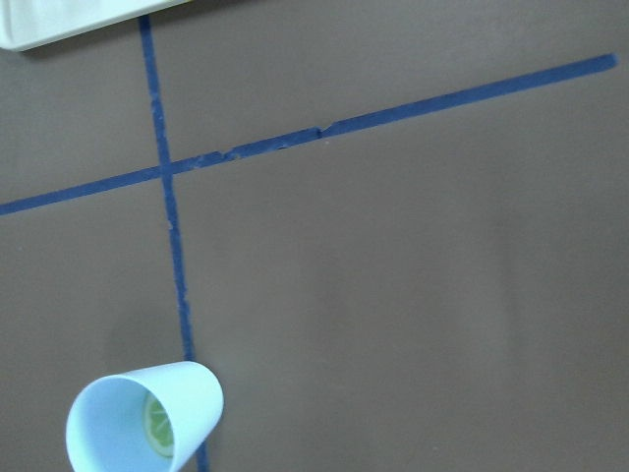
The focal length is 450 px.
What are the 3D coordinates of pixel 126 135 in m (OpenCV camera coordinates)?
(-0.155, -0.081, 0.372)

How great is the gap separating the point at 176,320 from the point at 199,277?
38 mm

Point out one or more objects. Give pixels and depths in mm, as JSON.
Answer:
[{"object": "cup", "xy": [142, 417], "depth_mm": 328}]

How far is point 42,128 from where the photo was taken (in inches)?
15.46

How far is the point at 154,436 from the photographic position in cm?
32.6

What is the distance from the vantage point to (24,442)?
38.7 centimetres

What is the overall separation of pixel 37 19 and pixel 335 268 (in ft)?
1.123

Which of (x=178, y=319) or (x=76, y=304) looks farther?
(x=76, y=304)

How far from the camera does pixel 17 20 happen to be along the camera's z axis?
402mm

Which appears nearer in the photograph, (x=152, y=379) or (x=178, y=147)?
(x=152, y=379)

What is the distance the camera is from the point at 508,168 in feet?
0.984

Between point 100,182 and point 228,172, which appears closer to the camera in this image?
point 228,172

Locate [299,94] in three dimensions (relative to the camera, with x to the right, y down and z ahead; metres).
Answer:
(-0.012, -0.104, 0.337)

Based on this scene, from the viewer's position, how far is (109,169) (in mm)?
375

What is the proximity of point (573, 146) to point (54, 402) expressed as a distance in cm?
44.1

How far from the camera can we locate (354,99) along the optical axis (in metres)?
0.327

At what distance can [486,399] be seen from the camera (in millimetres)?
298

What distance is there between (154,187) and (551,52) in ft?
0.991
